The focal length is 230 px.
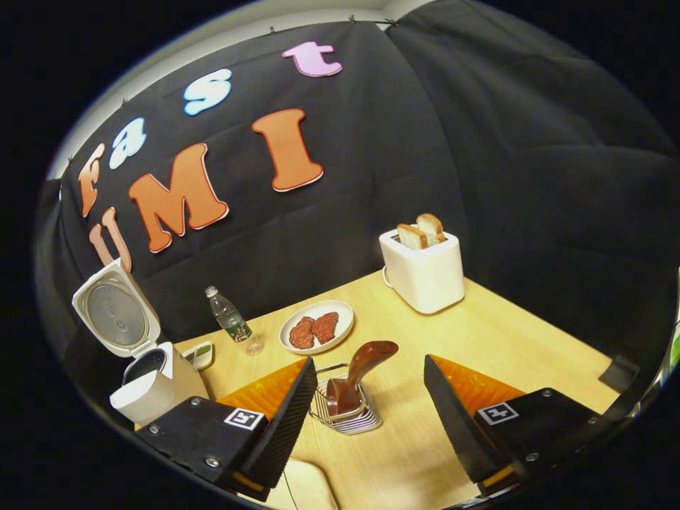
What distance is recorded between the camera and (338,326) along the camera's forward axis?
0.488m

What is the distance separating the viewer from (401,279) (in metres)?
0.464

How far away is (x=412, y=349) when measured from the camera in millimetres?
346

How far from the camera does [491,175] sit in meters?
0.555

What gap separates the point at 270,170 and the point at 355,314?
519 millimetres

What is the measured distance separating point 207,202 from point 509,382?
2.769 ft

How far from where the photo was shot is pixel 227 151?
556mm

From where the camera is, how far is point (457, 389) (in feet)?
0.274

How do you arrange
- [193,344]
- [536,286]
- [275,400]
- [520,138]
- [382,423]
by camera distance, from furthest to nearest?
1. [193,344]
2. [536,286]
3. [520,138]
4. [382,423]
5. [275,400]

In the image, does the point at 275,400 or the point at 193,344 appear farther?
the point at 193,344

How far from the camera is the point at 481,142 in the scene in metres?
0.529

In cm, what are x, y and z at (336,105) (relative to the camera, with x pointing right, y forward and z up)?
(-2.7, 57.0, 54.3)

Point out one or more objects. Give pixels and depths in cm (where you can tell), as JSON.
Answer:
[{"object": "white toaster", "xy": [423, 273], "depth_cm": 37.9}, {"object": "open cooker", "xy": [147, 379]}, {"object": "wire chopstick holder", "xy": [343, 411]}, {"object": "brown wooden spoon", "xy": [356, 372]}, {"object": "wooden table", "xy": [512, 340], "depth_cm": 25.5}, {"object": "small white dish", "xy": [199, 354], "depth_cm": 53.8}]

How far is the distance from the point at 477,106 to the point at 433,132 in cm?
20.3

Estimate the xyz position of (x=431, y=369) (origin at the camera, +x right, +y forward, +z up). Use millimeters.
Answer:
(58, 121, -85)

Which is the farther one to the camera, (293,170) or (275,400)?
(293,170)

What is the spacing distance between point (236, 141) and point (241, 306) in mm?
614

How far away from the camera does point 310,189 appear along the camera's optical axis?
0.647 m
